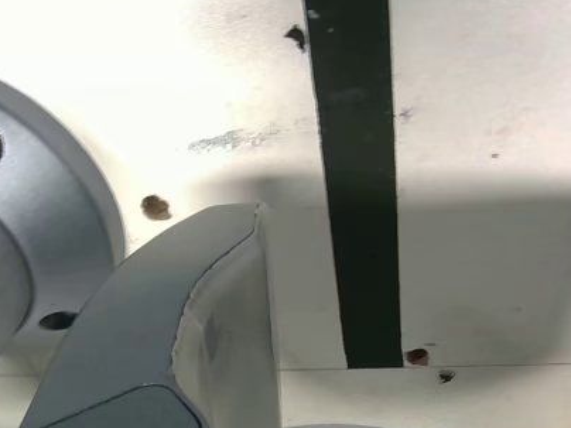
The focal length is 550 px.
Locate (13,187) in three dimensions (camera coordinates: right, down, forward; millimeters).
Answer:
(-75, -7, 150)

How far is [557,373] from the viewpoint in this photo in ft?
0.63

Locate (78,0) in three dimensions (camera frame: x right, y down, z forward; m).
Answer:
(-0.052, -0.053, 0.139)

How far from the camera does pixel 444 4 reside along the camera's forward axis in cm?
13.4

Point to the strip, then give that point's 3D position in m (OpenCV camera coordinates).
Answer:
[358, 130], at (0.019, -0.022, 0.152)

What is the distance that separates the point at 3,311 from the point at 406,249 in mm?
118

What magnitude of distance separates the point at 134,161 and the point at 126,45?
3.3 centimetres

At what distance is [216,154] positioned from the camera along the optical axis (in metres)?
0.16

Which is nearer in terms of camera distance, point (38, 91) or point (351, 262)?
point (38, 91)

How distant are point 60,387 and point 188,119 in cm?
9.4

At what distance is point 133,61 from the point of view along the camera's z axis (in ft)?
0.48

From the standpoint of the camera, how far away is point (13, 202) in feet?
0.49

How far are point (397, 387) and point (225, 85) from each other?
127 mm

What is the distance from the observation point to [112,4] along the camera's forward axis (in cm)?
14.0

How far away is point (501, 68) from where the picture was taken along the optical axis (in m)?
0.14

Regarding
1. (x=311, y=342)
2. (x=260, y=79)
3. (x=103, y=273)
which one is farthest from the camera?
(x=311, y=342)

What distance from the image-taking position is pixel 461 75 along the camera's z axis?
142mm
